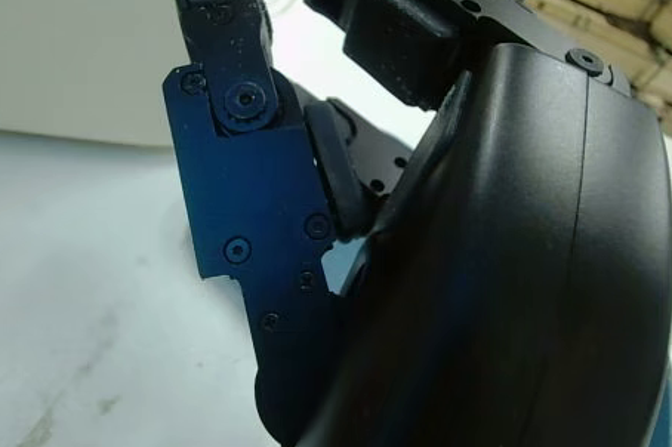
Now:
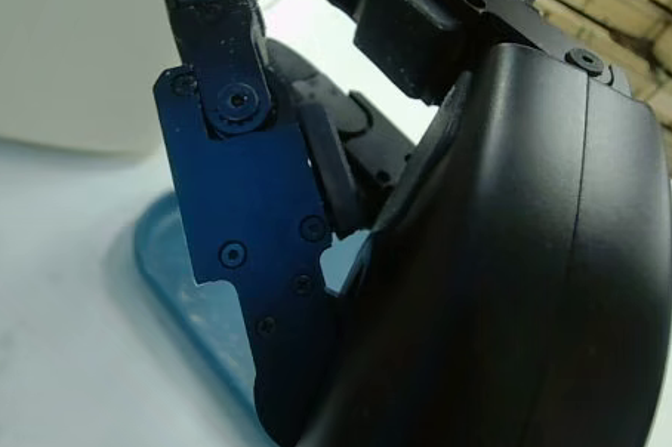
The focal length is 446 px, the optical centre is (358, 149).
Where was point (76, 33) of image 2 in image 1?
[135, 32]
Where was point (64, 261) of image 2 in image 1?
[140, 251]
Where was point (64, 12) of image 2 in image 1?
[124, 12]
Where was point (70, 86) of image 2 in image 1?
[129, 86]
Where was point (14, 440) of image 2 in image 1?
[122, 417]
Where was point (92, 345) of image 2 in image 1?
[180, 326]
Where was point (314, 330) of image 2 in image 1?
on the gripper
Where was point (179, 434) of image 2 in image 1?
hidden
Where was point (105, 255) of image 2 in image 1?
[177, 244]
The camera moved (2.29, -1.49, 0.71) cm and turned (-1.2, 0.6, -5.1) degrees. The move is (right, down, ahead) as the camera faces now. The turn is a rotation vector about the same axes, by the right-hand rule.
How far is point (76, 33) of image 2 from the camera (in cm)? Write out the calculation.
Same point in image 1: (135, 32)
Lens distortion: small
With the camera's turn undone = (135, 32) rotated by (1.2, -0.6, 5.1) degrees = (140, 1)
Parallax in x = 140 − 76 = 64 px
Pixels from centre = 140 − 358 = -218 px
Depth = (focal length × move right − pixels from centre × move ahead) ÷ parallax = (446 × 2.29 − (-218) × 0.71) ÷ 64 = (1021.34 − (-154.78)) ÷ 64 = 1176.12 ÷ 64 = 18.4 cm
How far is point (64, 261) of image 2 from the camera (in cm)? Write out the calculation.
Same point in image 1: (140, 251)
Lens distortion: small
With the camera's turn undone = (140, 251) rotated by (1.2, -0.6, 5.1) degrees = (127, 222)
Parallax in x = 127 − 64 = 63 px
Pixels from centre = 127 − 358 = -231 px
Depth = (focal length × move right − pixels from centre × move ahead) ÷ parallax = (446 × 2.29 − (-231) × 0.71) ÷ 63 = (1021.34 − (-164.01)) ÷ 63 = 1185.35 ÷ 63 = 18.8 cm
